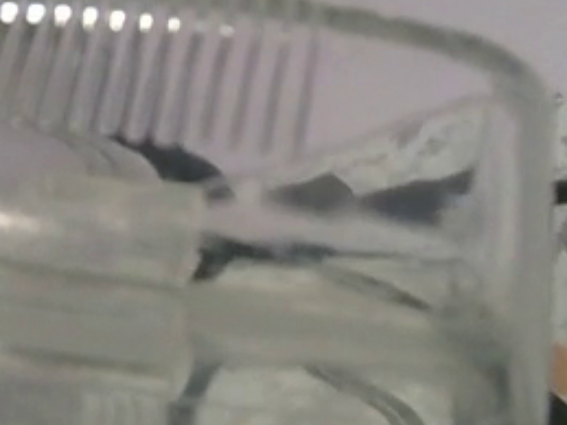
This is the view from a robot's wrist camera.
Let me know the depth of point (158, 406). In cm, please. Just the number. 6.8
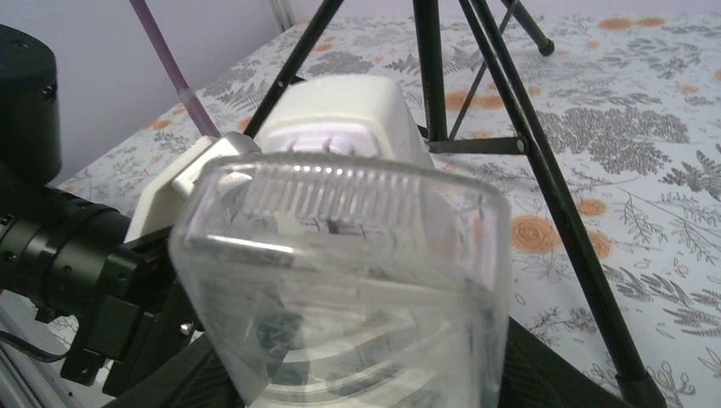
Let me know the depth of point (343, 337). In cm, please. Just the number. 6.5
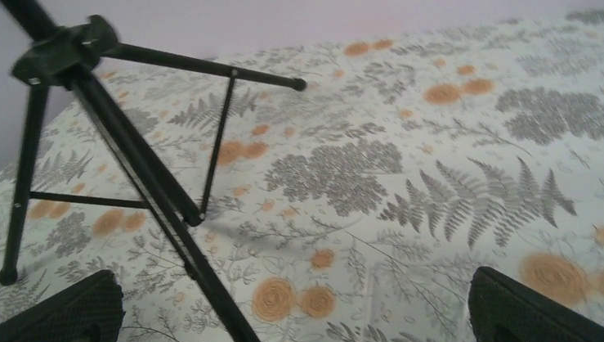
Let me know the depth of point (481, 227). In cm, please. Just the number. 30.0
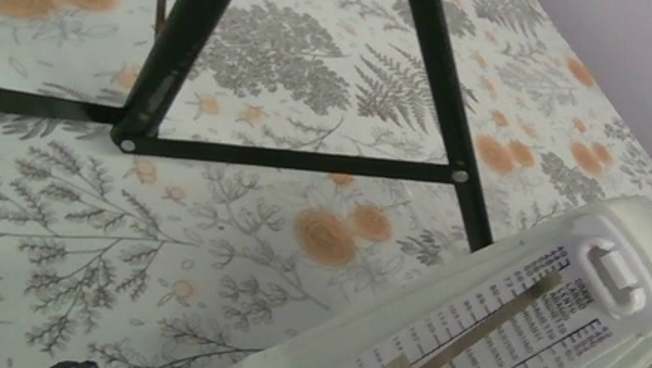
Let me know the depth of point (264, 55). In cm, please. Just the number. 45.2
